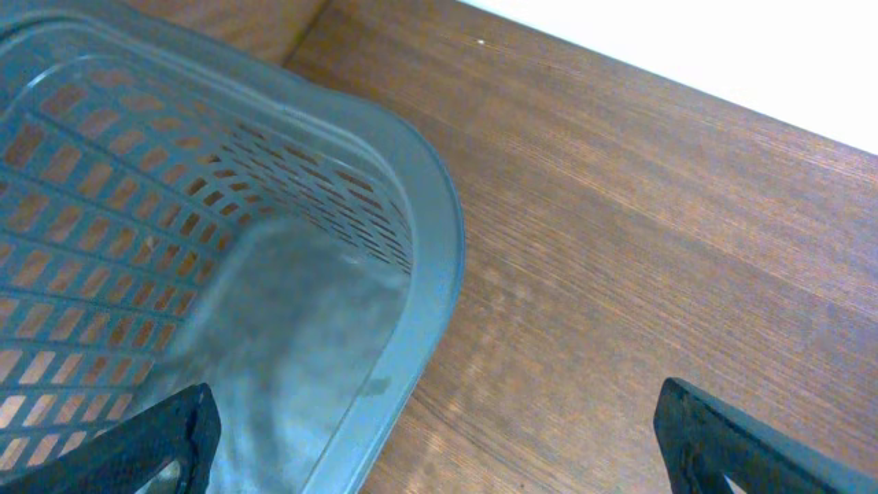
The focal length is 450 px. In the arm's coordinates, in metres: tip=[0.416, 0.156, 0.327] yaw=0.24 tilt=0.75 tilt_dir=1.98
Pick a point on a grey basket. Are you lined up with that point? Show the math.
Grey basket: pixel (174, 144)
Going straight down, the gripper lands at: (495, 385)
Offset right in the picture ~ -0.239 m
Offset up in the picture ~ 0.180 m
Picture right, in the arm's axes = (cos(yaw), sin(yaw)) = (cos(0.24), sin(0.24)) = (0.971, 0.238)
Picture up, in the arm's axes = (-sin(yaw), cos(yaw)) = (-0.238, 0.971)
Move = offset right * picture right + offset up * picture up = -0.239 * (0.971, 0.238) + 0.180 * (-0.238, 0.971) = (-0.275, 0.118) m
New position = tip + move = (0.416, 0.156) + (-0.275, 0.118) = (0.141, 0.274) m
Length of the move = sqrt((-0.275)**2 + 0.118**2) = 0.299 m
Lined up (within 0.02 m)? 0.299 >= 0.02, so no
